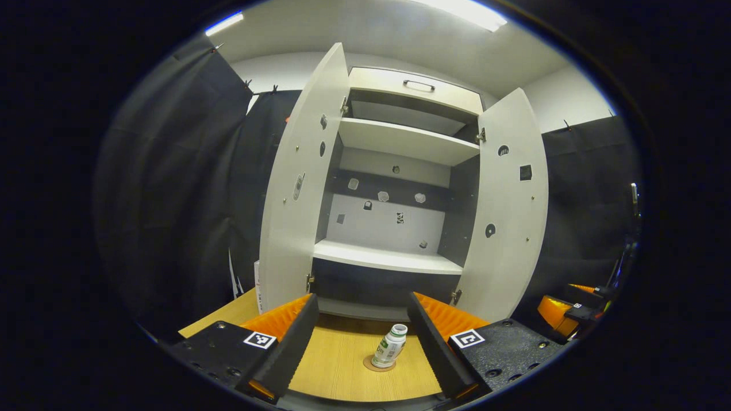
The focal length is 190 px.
<question>Tell me the distance from the viewpoint to the open cabinet near [393, 260].</question>
<answer>20.9 inches</answer>
<question>How far into the scene is the spot at [449, 325], counting from the camera?</question>
<answer>3.3 inches</answer>
<question>Estimate the distance from the camera to the small white bottle near [390, 346].</question>
<answer>11.2 inches</answer>
<question>The small white bottle near [390, 346] to the spot at [290, 197], how far?</question>
<answer>16.0 inches</answer>
<question>What's the distance from my viewpoint to the spot at [449, 192]?</question>
<answer>29.7 inches</answer>
<question>How far off is the spot at [222, 286] from whoever took this picture?</question>
<answer>29.5 inches</answer>
